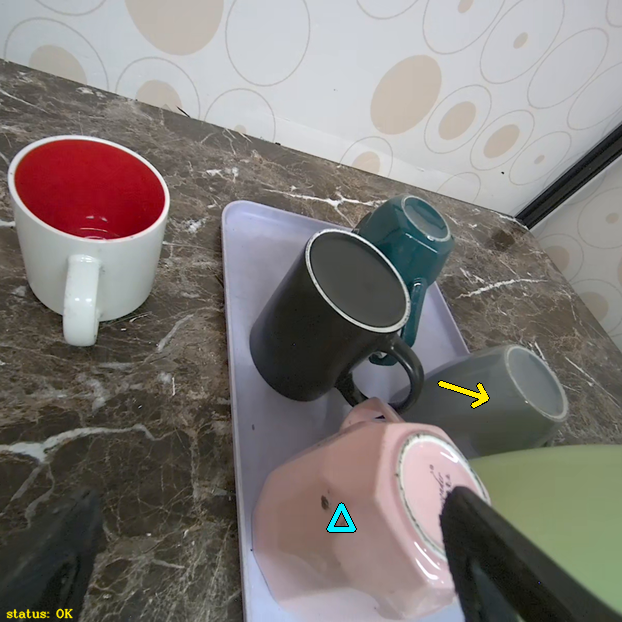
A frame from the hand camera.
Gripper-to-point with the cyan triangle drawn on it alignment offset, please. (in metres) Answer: right: 0.031 m, then down: 0.046 m
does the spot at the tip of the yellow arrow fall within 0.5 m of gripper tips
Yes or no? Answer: yes
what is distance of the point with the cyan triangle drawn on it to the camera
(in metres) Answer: 0.142 m
